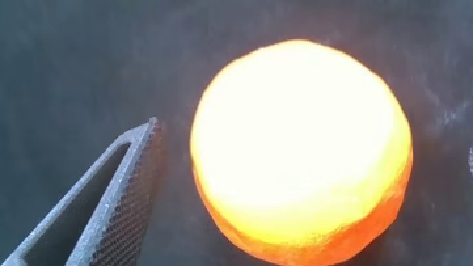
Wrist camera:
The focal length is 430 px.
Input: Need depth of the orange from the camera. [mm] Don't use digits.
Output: one hundred thirteen millimetres
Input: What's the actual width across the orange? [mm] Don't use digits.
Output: sixty-three millimetres
